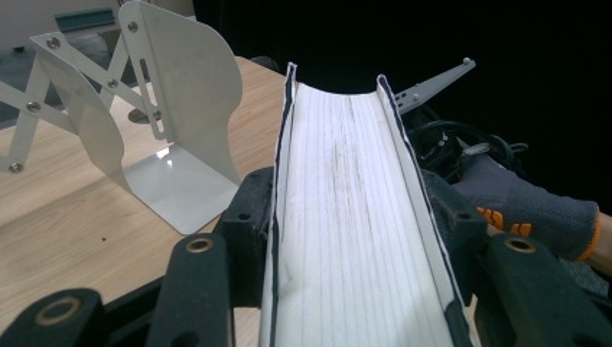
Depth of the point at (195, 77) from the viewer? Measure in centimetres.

30.4 cm

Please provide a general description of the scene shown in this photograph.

A thick book with white pages is held between the black jaws of a gripper, above a light wood-grain table. A white metal bookend with a crisscross expanding frame stands on the table to the left. On the right, a hand in a dark grey glove with orange markings is visible against a dark background.

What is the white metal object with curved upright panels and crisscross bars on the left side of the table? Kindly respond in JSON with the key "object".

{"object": "expandable bookend"}

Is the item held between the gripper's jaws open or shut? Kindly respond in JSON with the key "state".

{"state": "shut"}

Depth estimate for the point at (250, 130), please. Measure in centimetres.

44.8 cm

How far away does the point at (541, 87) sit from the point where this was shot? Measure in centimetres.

69.3 cm

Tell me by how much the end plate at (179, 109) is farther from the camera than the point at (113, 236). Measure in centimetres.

5.5 cm

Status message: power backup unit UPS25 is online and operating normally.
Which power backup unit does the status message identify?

UPS25

